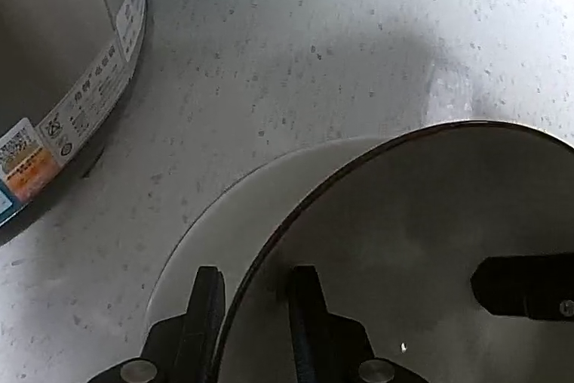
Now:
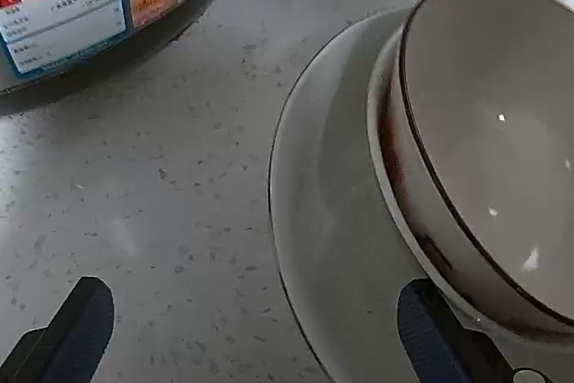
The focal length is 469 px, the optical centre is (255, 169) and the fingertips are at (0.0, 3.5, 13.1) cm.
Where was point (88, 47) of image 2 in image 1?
out of view
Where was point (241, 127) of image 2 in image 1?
[148, 266]
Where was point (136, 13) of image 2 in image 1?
[17, 190]
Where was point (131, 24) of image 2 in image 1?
[17, 199]
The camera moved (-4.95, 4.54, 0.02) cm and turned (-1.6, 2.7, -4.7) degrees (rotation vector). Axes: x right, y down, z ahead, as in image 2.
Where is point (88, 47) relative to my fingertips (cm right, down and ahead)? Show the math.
Same point in image 1: out of view, so can't triangulate
Depth ~ 13.7 cm
Right of the camera ~ -5.2 cm
Down from the camera ~ -3.8 cm
From the fingertips = (right, down, depth) - fingertips = (-5.2, -3.8, 13.7) - (0.0, 3.5, 13.1) = (-5.2, -7.3, 0.6) cm
Between the fingers? no
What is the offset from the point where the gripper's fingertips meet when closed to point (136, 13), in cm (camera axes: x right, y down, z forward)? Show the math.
Same point in image 1: (17, 190)
Lens distortion: too large to triangulate
Depth ~ 14.0 cm
Right of the camera ~ -3.8 cm
Down from the camera ~ -5.0 cm
From the fingertips = (right, down, depth) - fingertips = (-3.8, -5.0, 14.0) - (0.0, 3.5, 13.1) = (-3.8, -8.5, 0.9) cm
Between the fingers? no
